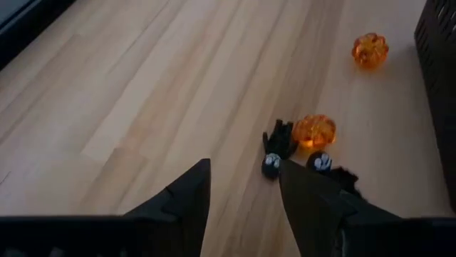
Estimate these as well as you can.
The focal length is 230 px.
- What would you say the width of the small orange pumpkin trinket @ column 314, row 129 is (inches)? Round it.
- I'd say 1 in.
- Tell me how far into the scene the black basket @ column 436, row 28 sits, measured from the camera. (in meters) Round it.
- Maybe 0.14 m.
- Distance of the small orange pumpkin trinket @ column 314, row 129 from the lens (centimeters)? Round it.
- About 13 cm.
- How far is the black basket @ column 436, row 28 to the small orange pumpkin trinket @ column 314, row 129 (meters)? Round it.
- Straight line: 0.10 m.
